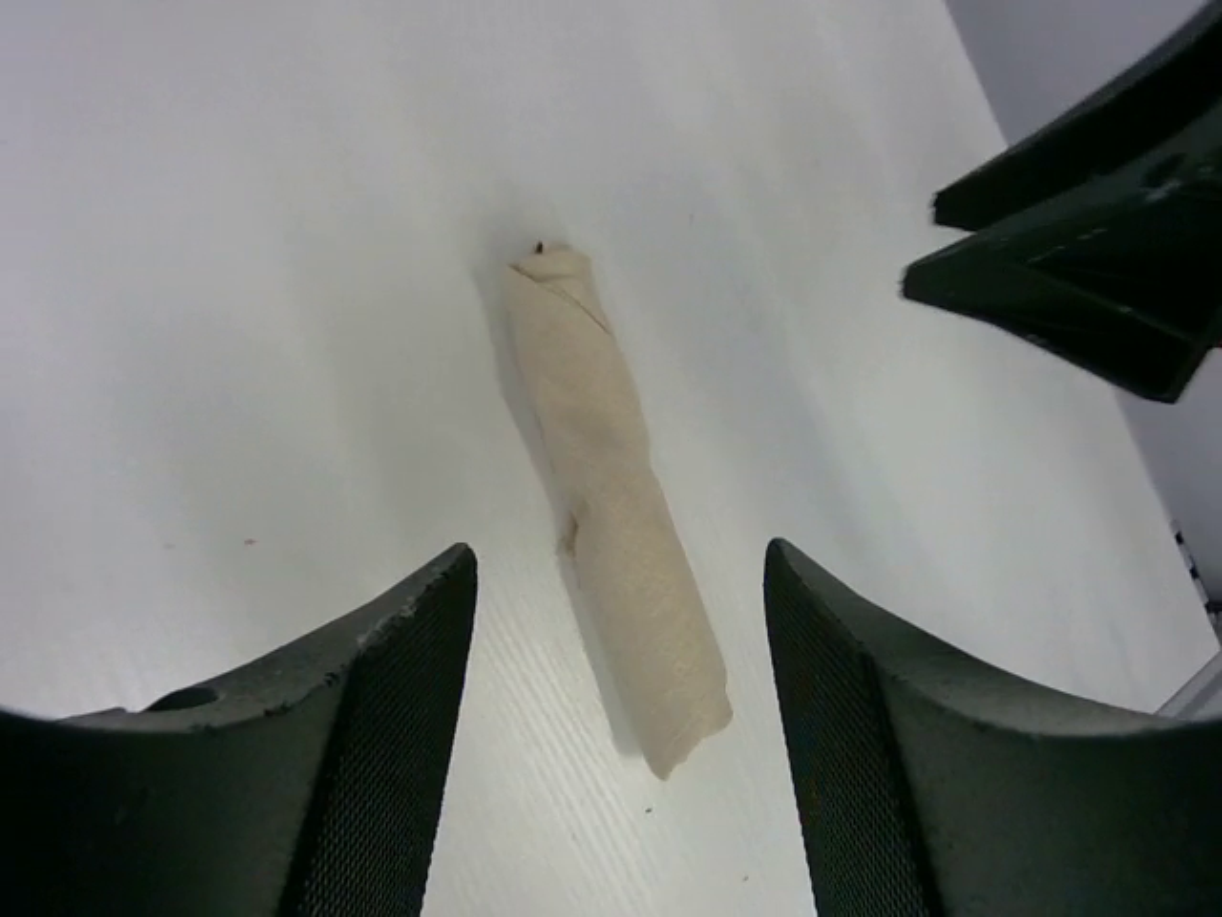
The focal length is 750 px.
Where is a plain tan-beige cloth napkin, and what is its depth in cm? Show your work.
Location: (634, 574)
Opposite edges: (533, 255), (692, 750)
Apparent size = sqrt((692 - 533)^2 + (750 - 255)^2) = 520 px
True size: about 25.4 cm
Distance = focal length * true size / apparent size = 750 * 25.4 / 520 = 36.6 cm
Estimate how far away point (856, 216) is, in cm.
48.0
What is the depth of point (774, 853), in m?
0.387
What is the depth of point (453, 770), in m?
0.332
